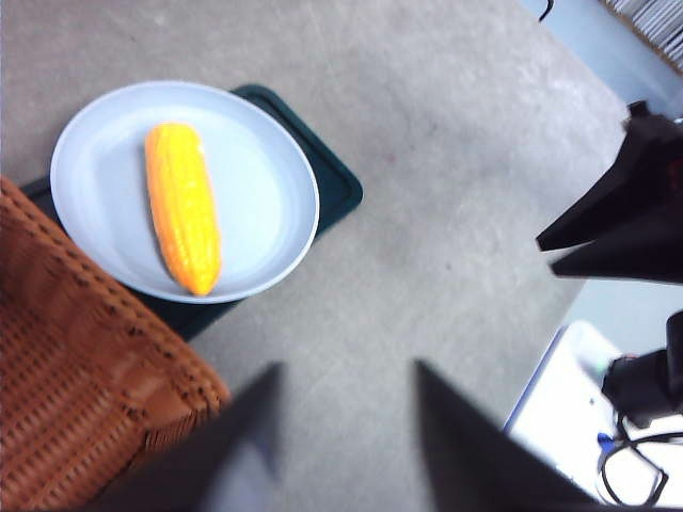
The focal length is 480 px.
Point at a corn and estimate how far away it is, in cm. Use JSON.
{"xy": [184, 208], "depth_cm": 36.6}
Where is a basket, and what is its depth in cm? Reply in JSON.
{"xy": [64, 353], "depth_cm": 31.4}
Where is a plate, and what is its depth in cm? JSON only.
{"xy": [268, 160], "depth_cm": 45.8}
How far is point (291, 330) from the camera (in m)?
0.393
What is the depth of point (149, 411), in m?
0.306
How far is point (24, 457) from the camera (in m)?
0.282
